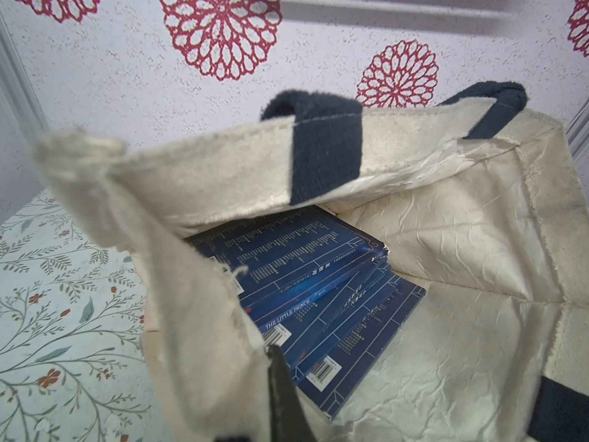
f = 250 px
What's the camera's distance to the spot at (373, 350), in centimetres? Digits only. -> 23.6
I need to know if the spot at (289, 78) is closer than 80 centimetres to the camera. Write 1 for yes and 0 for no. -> 1
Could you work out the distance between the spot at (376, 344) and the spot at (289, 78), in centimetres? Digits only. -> 45.5
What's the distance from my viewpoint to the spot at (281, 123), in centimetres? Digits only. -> 7.3
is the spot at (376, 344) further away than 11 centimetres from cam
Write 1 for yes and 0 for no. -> 1
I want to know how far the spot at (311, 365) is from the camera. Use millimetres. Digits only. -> 213
